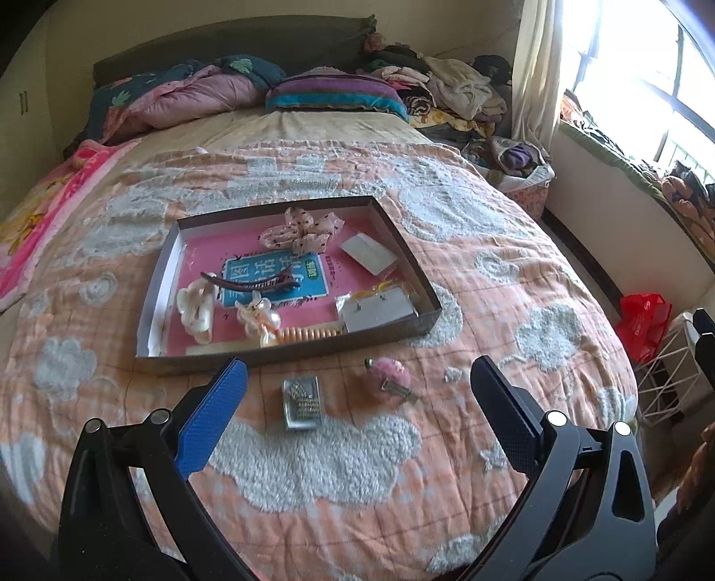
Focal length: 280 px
### Answer this for the image: the spot at (518, 260) closer to the camera than the spot at (503, 178)? Format: JSON
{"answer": true}

### Can you tell how far the spot at (308, 198) is from the camera? Give it in mm. Format: JSON
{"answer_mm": 458}

### How far is the spot at (401, 413) from me, looking through this camera? Give it in mm. Format: JSON
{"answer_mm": 227}

### If you measured straight from the spot at (532, 191) to the spot at (503, 178) with a ruler, what would you get? Give it in mm. Format: JSON
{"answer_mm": 180}

### farther from camera: the spot at (540, 212) or the spot at (453, 442)? Format: JSON
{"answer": "spot at (540, 212)"}

### Compute the depth of the spot at (532, 191) in camera coordinates. Give it in mm. Format: JSON
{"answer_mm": 1204}

### Between the spot at (401, 413) and the spot at (308, 198), what's the distance? Give it in mm. Format: JSON
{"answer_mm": 373}

